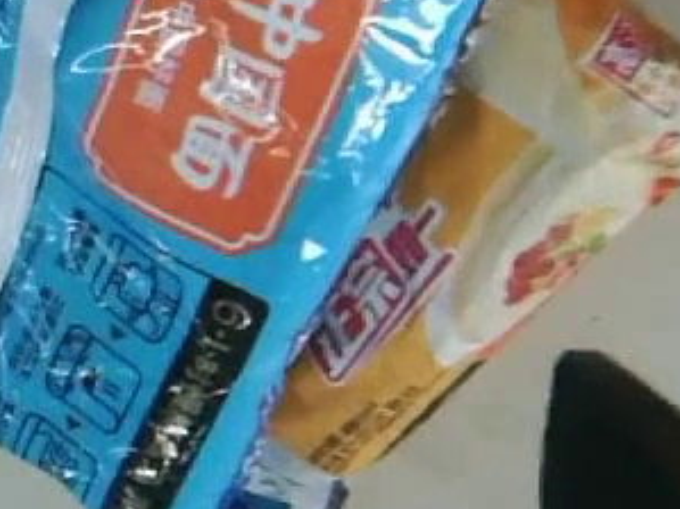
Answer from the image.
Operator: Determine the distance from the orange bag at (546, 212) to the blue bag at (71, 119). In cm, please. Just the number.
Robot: 8.3
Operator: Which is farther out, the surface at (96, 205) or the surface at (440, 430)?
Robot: surface at (440, 430)
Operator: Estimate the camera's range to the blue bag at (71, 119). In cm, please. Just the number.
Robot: 18.8
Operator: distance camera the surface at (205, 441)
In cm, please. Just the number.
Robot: 19.9
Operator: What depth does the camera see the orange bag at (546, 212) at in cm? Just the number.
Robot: 19.5
